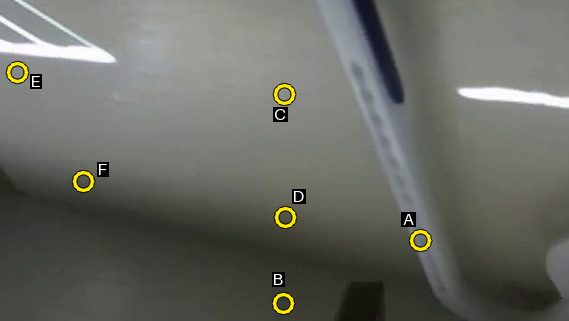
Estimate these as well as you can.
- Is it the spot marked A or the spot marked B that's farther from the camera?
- the spot marked B
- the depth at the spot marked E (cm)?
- 28 cm
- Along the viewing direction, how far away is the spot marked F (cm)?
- 33 cm
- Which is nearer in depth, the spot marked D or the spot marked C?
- the spot marked C
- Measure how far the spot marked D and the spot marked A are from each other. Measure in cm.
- 6 cm
